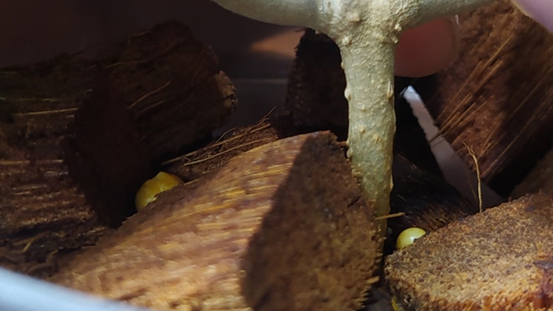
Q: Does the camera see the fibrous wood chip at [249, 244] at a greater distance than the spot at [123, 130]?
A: no
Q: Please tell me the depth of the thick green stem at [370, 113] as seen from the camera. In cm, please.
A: The thick green stem at [370, 113] sits 13.2 cm from the camera.
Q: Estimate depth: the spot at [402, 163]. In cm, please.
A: The camera is separated from the spot at [402, 163] by 14.9 cm.
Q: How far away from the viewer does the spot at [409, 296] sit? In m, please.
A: The z-distance from the camera to the spot at [409, 296] is 0.121 m.
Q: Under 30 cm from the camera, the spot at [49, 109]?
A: yes
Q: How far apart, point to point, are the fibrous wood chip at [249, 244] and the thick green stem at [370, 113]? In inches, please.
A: The straight-line distance between the fibrous wood chip at [249, 244] and the thick green stem at [370, 113] is 1.0 in.
